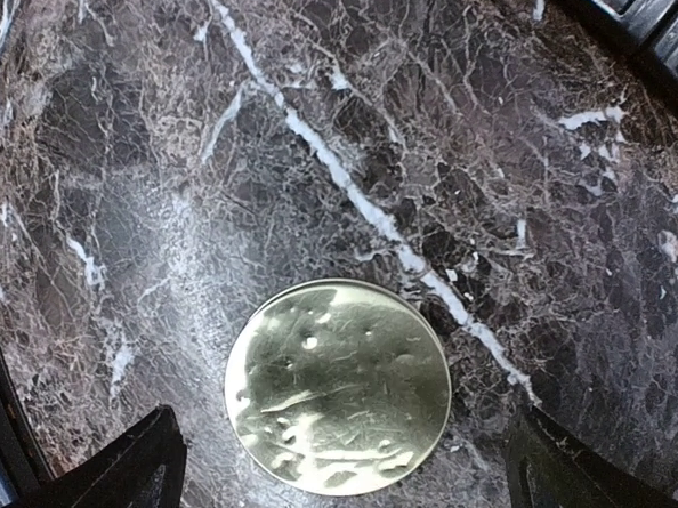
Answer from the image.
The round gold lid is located 36mm from the end effector's fingertips.
